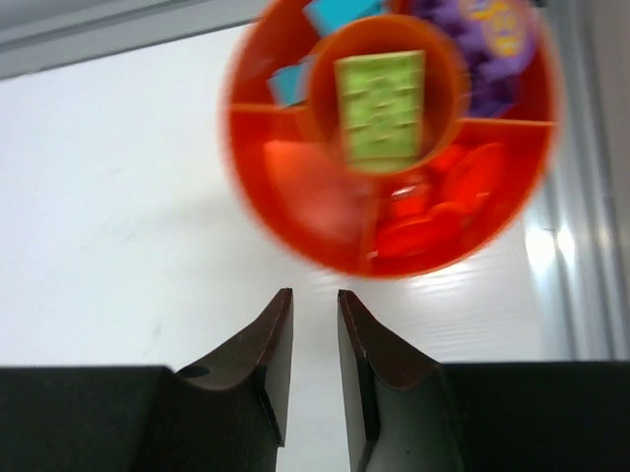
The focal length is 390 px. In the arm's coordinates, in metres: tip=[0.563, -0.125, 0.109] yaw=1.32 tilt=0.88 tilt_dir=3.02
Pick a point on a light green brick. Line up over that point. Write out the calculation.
Light green brick: pixel (379, 86)
Spot straight below the gripper: (344, 273)
Gap right in the image: about 0.025 m
Gap up in the image: about 0.090 m
Image right, in the arm's axes = (cos(yaw), sin(yaw)) = (cos(1.32), sin(1.32)) = (0.248, 0.969)
Image up, in the arm's axes = (-sin(yaw), cos(yaw)) = (-0.969, 0.248)
Move = gap right * image right + gap up * image up = 0.025 * (0.248, 0.969) + 0.090 * (-0.969, 0.248) = (-0.081, 0.047) m
Target = tip + move = (0.563, -0.125) + (-0.081, 0.047) = (0.482, -0.078) m
Length of the move = sqrt((-0.081)^2 + 0.047^2) = 0.094 m
Lined up before the move (within 0.02 m)? 0.094 >= 0.02, so no
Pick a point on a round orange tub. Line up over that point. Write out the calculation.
Round orange tub: pixel (409, 221)
Spot straight below the gripper: (344, 273)
Gap right in the image: about 0.040 m
Gap up in the image: about 0.032 m
Image right, in the arm's axes = (cos(yaw), sin(yaw)) = (cos(1.32), sin(1.32)) = (0.248, 0.969)
Image up, in the arm's axes = (-sin(yaw), cos(yaw)) = (-0.969, 0.248)
Move = gap right * image right + gap up * image up = 0.040 * (0.248, 0.969) + 0.032 * (-0.969, 0.248) = (-0.021, 0.047) m
Target = tip + move = (0.563, -0.125) + (-0.021, 0.047) = (0.542, -0.078) m
Length of the move = sqrt((-0.021)^2 + 0.047^2) = 0.051 m
Lined up before the move (within 0.02 m)? 0.051 >= 0.02, so no
